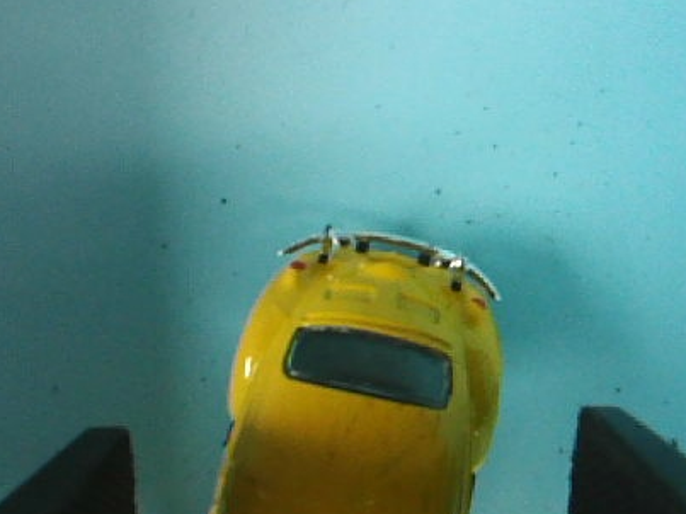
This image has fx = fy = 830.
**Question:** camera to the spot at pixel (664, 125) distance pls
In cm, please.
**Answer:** 17.6 cm.

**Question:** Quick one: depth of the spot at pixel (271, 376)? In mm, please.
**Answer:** 134 mm.

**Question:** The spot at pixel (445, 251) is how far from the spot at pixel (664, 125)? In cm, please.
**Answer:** 5.4 cm.

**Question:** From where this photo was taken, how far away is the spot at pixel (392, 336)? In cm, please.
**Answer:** 13.6 cm.

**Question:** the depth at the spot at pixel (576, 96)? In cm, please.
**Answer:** 17.8 cm.

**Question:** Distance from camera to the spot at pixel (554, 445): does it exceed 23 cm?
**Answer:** No.

